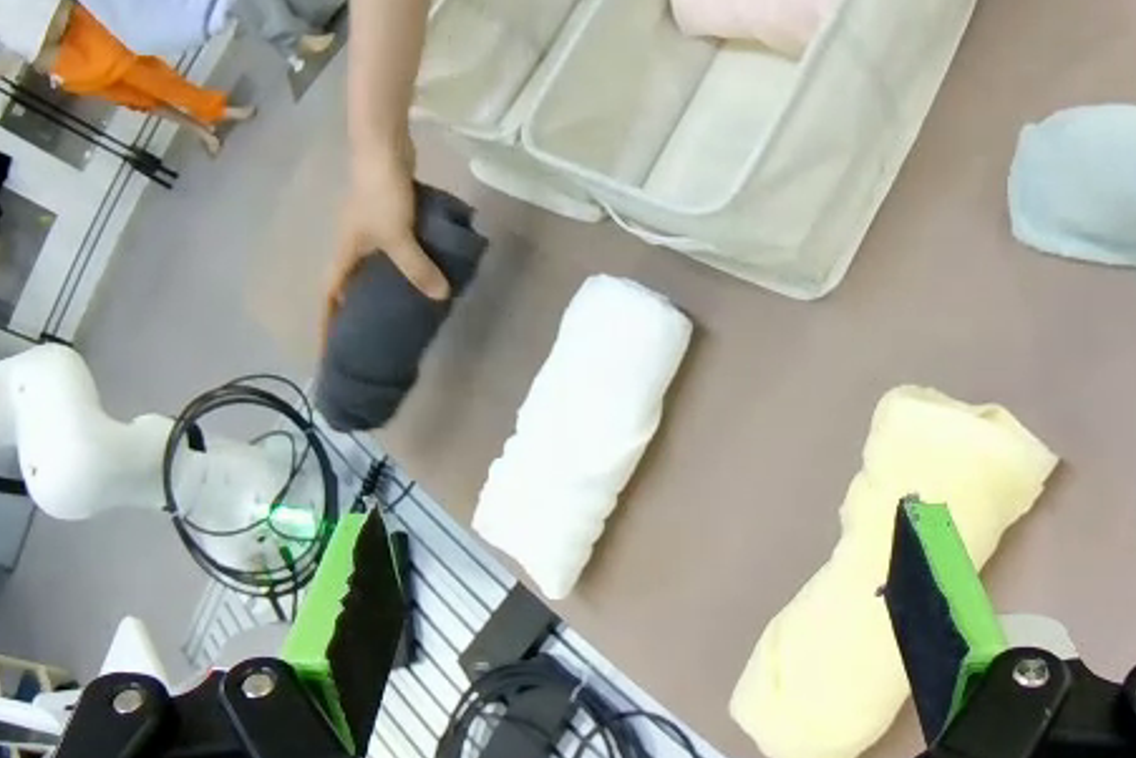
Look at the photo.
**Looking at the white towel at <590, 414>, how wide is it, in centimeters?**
Approximately 9.1 cm

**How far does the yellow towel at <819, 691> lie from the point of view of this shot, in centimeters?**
Approximately 44.3 cm

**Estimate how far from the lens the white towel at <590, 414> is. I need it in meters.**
Approximately 0.609 m

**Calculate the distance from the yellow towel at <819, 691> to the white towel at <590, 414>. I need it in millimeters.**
Approximately 245 mm

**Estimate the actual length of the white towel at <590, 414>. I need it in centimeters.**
Approximately 20.7 cm

